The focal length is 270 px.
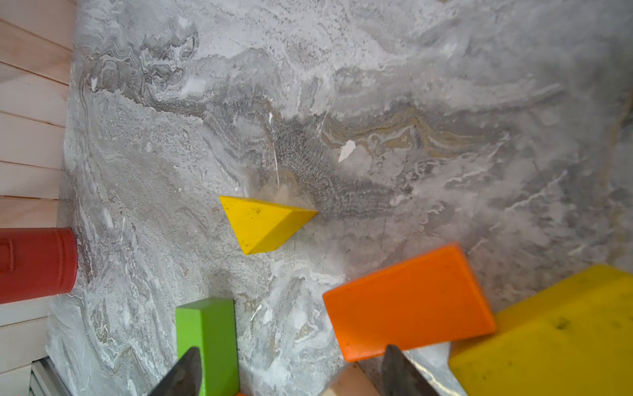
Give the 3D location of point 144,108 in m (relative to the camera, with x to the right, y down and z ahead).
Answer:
(-0.181, -0.087, 0.269)

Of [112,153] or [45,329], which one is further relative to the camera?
[45,329]

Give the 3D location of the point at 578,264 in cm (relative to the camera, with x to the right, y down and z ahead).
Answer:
(9.6, 2.3, 10.7)

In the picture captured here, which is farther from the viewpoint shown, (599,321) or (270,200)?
(270,200)

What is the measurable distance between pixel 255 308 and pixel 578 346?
15.6cm

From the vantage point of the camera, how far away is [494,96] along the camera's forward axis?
123 mm

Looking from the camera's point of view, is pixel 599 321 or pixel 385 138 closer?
pixel 599 321

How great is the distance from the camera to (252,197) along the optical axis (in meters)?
0.187

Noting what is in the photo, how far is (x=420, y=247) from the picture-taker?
133 millimetres

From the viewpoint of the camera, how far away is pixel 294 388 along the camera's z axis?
0.526 feet

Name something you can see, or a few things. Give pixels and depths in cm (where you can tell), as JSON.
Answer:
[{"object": "big yellow block", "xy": [572, 354], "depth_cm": 8.6}, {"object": "green block", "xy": [206, 346]}, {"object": "orange block", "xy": [409, 301], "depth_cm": 10.6}, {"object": "yellow wedge", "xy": [264, 223], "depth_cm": 14.3}]

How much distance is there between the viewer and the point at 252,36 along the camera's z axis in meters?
0.197

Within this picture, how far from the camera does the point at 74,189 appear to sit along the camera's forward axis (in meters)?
0.359

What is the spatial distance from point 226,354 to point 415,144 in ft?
0.560

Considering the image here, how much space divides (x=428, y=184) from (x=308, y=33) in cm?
11.6

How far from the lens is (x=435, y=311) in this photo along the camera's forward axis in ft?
0.332

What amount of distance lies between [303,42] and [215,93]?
0.278 ft

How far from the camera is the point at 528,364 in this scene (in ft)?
0.294
